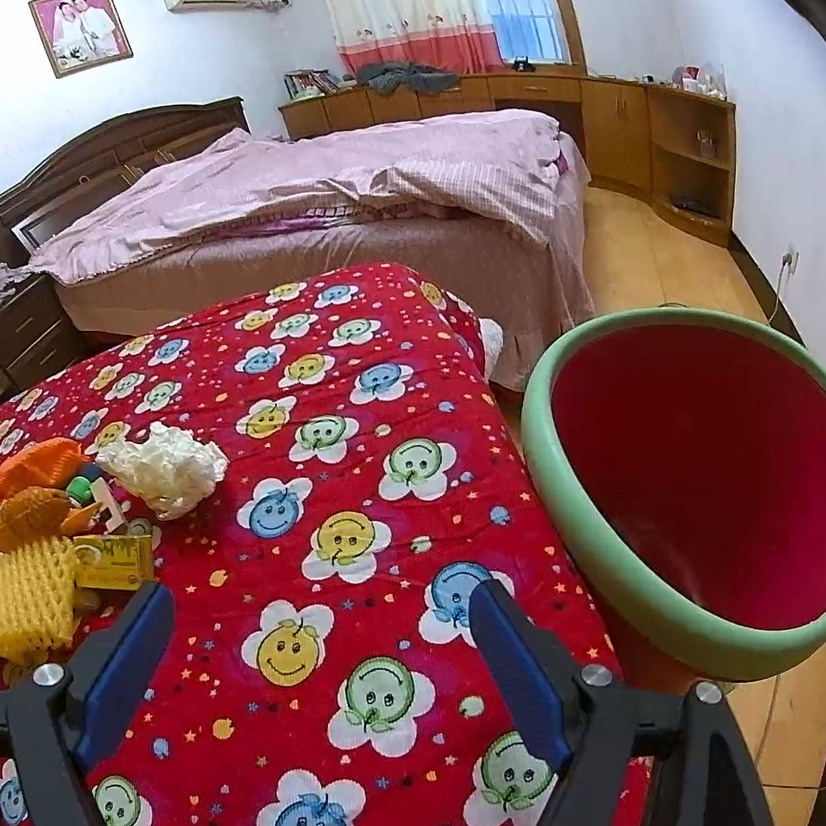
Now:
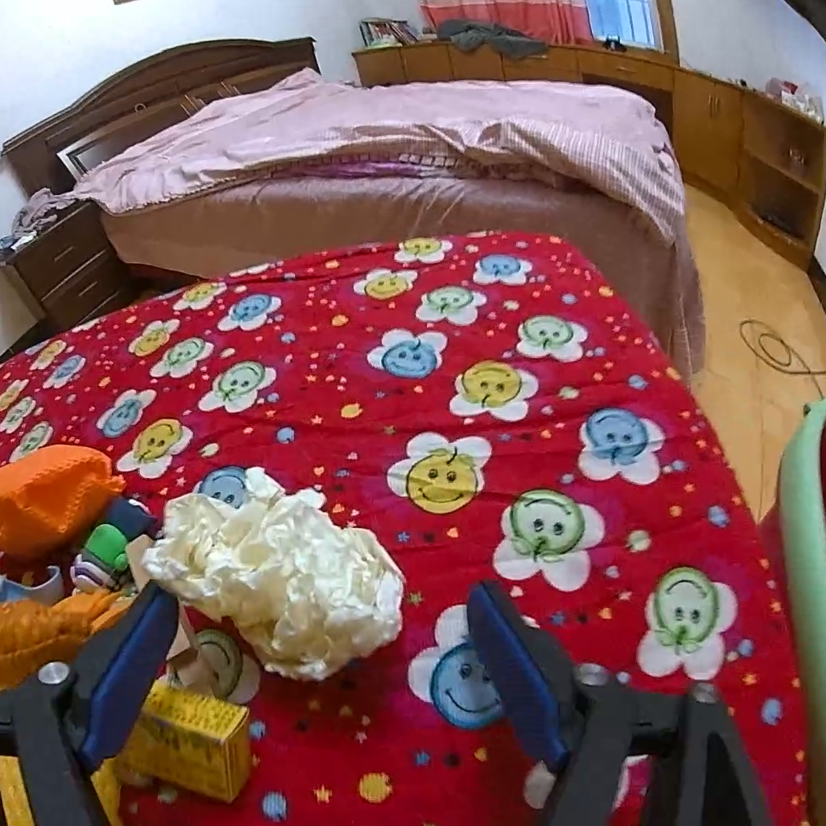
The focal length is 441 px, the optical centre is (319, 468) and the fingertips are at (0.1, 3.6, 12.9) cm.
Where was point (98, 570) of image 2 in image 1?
[74, 501]
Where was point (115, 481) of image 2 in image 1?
[83, 456]
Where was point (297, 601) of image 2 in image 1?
[167, 468]
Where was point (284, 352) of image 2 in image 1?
[187, 372]
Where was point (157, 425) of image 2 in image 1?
[109, 426]
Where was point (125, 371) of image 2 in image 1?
[87, 400]
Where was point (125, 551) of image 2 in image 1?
[89, 488]
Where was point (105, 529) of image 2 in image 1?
[77, 478]
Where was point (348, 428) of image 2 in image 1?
[219, 406]
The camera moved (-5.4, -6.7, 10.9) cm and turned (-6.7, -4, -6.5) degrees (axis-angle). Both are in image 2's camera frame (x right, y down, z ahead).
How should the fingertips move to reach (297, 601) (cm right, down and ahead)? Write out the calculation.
Match in image 1: (167, 468)
Lens distortion: small
With the camera's turn undone = (167, 468) rotated by (6.7, 4, 6.5) degrees = (203, 401)
Shift in y = 401 − 601 = -200 px
Pixels from centre = 401 − 468 = -67 px
Depth = (focal length × move down − pixels from centre × move ahead) ÷ shift = (441 × (-6.7) − (-67) × 10.9) ÷ (-200) = (-2954.7 − (-730.3)) ÷ (-200) = -2224.4 ÷ (-200) = 11.1 cm
Right of the camera ≈ -0.6 cm
Down from the camera ≈ 3.5 cm
Offset = (right, down, depth) − fingertips = (-0.6, 3.5, 11.1) − (0.1, 3.6, 12.9) = (-0.7, -0.1, -1.8) cm
Between the fingers? yes
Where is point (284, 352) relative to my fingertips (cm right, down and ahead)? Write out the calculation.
Match in image 1: (187, 372)
Lens distortion: too large to triangulate
Depth by eye ≈ 23.2 cm
Right of the camera ≈ -1.9 cm
Down from the camera ≈ -6.3 cm
Offset = (right, down, depth) − fingertips = (-1.9, -6.3, 23.2) − (0.1, 3.6, 12.9) = (-2.0, -9.9, 10.3) cm
Between the fingers? no
